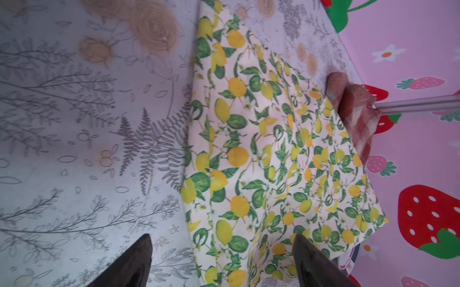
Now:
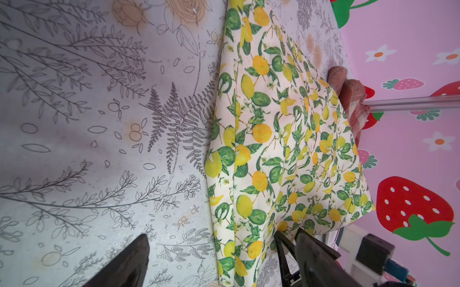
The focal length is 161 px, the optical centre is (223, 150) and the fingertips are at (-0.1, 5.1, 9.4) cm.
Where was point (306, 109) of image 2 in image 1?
[289, 127]
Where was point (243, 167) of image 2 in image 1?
[219, 191]
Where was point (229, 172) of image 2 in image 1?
[205, 198]
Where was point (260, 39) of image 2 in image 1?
[235, 61]
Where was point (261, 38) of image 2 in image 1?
[237, 60]
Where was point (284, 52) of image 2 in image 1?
[265, 69]
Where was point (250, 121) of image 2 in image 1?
[225, 145]
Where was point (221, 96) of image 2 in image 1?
[192, 123]
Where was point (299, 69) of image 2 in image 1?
[284, 84]
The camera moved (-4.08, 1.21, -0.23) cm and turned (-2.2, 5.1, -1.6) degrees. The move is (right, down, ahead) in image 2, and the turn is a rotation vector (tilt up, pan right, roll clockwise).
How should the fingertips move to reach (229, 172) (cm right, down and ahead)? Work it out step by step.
Match in image 1: (205, 198)
Lens distortion: small
With the camera's turn undone = (205, 198) rotated by (2.2, -5.1, 1.6) degrees = (189, 191)
Disparity in x = 189 - 229 = -40 px
Pixels from centre = 189 - 223 = -34 px
Depth = (focal length * move right - pixels from centre * move ahead) / disparity = (161 * (-4.08) - (-34) * (-0.23)) / (-40) = (-656.88 - 7.82) / (-40) = -664.7 / (-40) = 16.6 cm
Right of the camera: about 0.6 cm
Down from the camera: about 2.1 cm
Offset = (right, down, depth) - fingertips = (0.6, 2.1, 16.6) - (-0.1, 5.1, 9.4) = (0.7, -3.0, 7.2) cm
Would the fingertips close on that exact spot? no
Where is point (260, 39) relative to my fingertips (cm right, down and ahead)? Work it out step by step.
Match in image 1: (235, 61)
Lens distortion: small
With the camera's turn undone = (235, 61) rotated by (2.2, -5.1, 1.6) degrees = (223, 53)
Disparity in x = 223 - 260 = -37 px
Pixels from centre = 223 - 223 = 0 px
Depth = (focal length * move right - pixels from centre * move ahead) / disparity = (161 * (-4.08) - 0 * (-0.23)) / (-37) = (-656.88 - 0) / (-37) = -656.88 / (-37) = 17.8 cm
Right of the camera: about 4.1 cm
Down from the camera: about -11.5 cm
Offset = (right, down, depth) - fingertips = (4.1, -11.5, 17.8) - (-0.1, 5.1, 9.4) = (4.2, -16.6, 8.4) cm
Would the fingertips close on that exact spot? no
